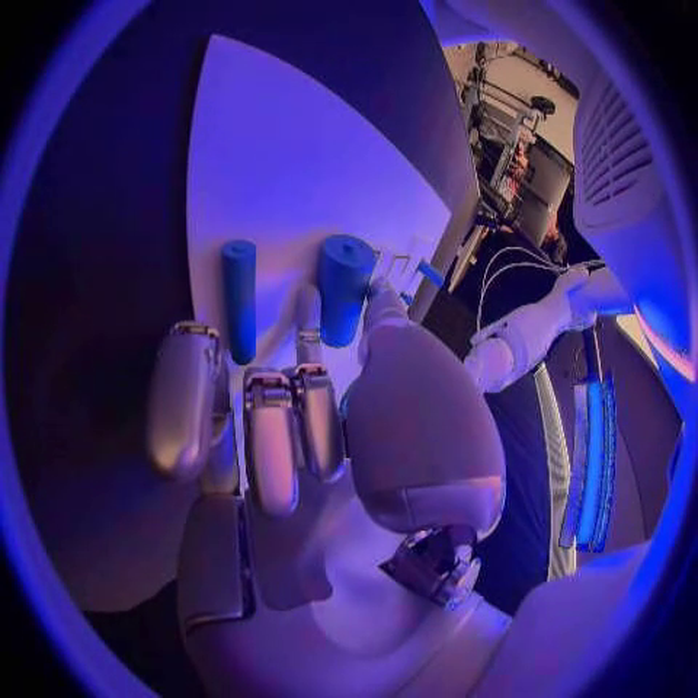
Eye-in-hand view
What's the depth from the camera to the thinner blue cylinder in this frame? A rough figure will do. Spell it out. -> Three inches.
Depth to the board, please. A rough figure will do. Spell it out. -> Three inches.
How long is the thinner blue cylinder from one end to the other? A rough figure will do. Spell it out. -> Two inches.
